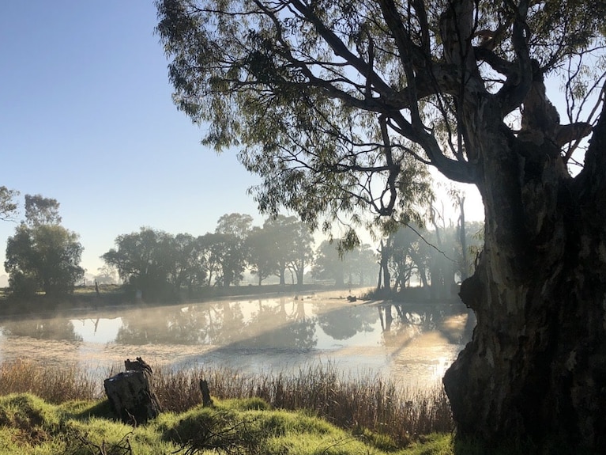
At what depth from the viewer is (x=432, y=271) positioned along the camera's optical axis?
3351cm

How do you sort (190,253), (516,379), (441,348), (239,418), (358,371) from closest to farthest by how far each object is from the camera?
(516,379) → (239,418) → (358,371) → (441,348) → (190,253)

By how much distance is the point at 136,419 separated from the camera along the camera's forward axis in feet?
17.8

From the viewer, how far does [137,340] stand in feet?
57.6

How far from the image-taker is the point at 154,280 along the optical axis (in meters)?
37.5

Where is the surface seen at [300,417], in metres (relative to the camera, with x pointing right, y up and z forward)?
(-0.03, -2.20, 5.37)

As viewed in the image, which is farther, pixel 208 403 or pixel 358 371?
pixel 358 371

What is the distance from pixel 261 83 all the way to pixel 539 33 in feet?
12.2

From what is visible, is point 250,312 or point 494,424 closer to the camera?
point 494,424

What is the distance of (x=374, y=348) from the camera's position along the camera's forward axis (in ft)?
47.9

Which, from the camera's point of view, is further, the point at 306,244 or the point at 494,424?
the point at 306,244

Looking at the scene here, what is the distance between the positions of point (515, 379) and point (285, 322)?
19.8m

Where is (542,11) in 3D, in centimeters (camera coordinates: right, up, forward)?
(310, 280, 603)

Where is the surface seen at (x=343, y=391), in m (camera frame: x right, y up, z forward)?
(0.56, -2.29, 6.49)

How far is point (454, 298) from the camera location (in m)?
29.3

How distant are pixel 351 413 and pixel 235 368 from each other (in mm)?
5918

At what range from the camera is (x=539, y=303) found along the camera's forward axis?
3670 millimetres

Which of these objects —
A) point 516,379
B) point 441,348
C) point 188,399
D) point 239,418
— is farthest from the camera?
point 441,348

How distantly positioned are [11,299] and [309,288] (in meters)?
37.6

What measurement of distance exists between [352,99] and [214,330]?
17.2 m

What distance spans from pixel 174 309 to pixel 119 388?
2749 centimetres

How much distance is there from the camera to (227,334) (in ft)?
62.6

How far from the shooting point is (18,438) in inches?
160
